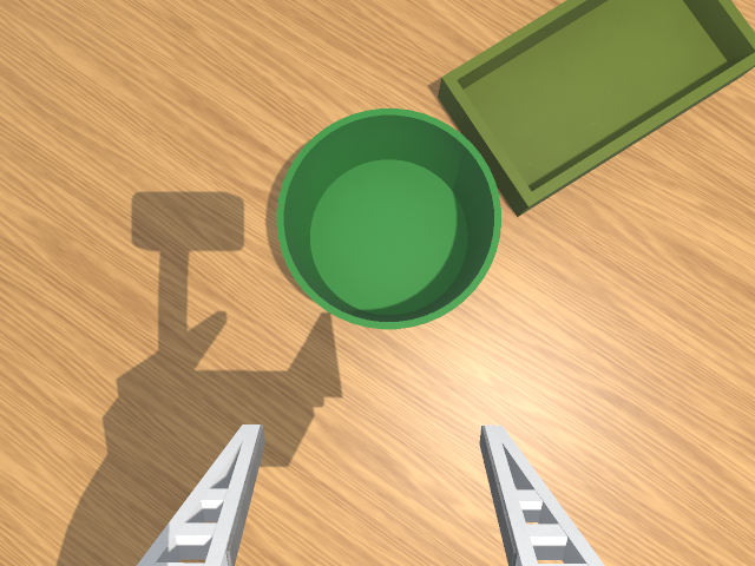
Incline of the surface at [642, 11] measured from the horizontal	0°
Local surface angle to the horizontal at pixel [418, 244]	0°
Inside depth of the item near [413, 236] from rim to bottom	6.4 cm
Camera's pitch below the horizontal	84°
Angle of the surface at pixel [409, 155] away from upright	10°
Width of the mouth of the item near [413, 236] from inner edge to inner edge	12.4 cm
